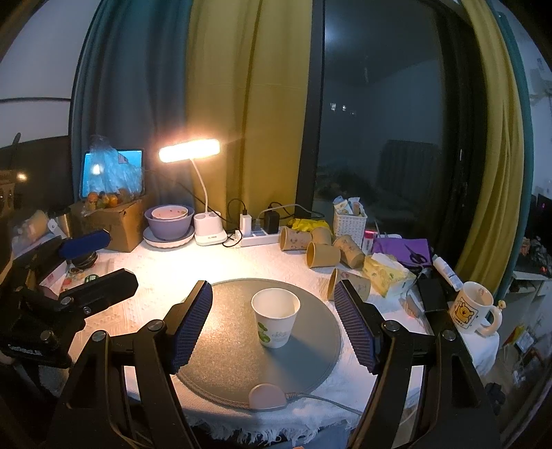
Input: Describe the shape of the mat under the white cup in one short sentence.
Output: The mat is round.
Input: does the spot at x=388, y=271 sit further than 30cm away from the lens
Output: yes
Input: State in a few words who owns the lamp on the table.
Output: Can't tell from the photo.
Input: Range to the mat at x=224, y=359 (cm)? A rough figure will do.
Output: 28cm
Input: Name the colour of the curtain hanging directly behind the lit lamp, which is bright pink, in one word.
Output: Yellow
